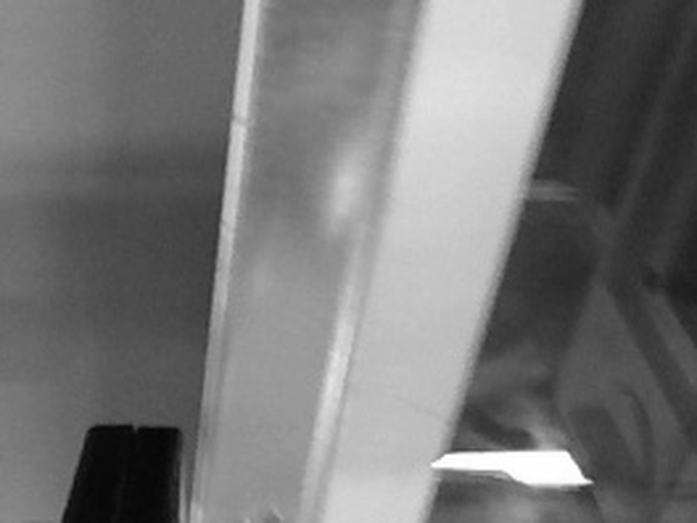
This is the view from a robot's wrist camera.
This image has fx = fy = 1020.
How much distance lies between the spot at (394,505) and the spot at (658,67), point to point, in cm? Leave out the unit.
8.8
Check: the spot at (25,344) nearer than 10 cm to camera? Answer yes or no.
No
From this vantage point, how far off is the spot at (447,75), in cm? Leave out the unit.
12.8
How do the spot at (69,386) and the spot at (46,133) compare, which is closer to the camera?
spot at (46,133)
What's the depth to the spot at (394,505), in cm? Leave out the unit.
18.0
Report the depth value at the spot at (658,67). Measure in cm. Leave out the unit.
18.2
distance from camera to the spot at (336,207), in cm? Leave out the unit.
13.7
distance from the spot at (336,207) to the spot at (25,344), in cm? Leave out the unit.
8.7
